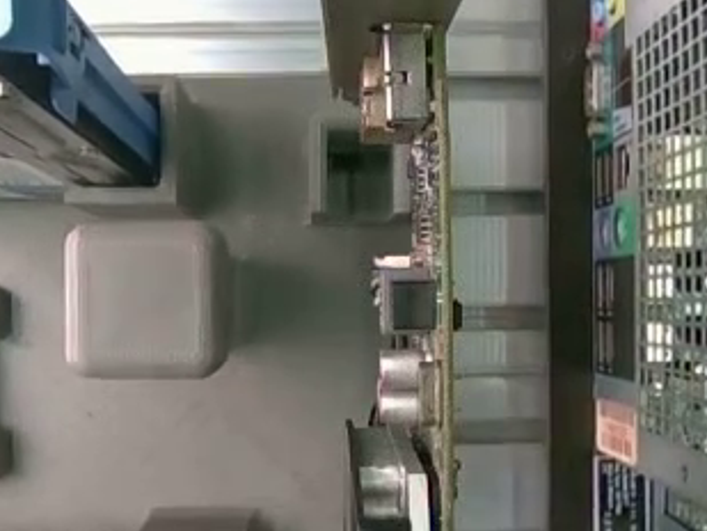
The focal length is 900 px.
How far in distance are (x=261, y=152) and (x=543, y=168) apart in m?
0.095

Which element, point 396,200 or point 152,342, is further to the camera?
point 396,200

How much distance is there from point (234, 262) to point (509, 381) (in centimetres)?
10.4

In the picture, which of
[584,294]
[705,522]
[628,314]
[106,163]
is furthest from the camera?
[584,294]

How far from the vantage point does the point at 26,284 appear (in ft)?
0.996

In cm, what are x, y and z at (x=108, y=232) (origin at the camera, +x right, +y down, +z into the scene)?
(-4.5, -0.6, 16.7)

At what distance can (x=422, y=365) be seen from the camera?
15.1 cm

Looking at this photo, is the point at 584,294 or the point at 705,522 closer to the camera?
the point at 705,522

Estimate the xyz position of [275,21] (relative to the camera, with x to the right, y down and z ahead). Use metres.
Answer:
(-0.027, -0.083, 0.317)

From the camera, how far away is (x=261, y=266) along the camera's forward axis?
0.308m

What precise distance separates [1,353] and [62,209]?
5.3cm

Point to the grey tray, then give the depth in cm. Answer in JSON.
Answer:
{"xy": [243, 461], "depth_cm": 30.5}

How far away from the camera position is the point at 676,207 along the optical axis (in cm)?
23.5

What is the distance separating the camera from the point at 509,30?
0.319 meters

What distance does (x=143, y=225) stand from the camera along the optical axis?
0.546ft

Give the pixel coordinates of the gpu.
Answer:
(415,349)

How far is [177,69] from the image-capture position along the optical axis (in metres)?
0.316

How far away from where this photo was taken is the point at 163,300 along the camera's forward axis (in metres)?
0.166

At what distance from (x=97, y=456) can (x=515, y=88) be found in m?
0.192
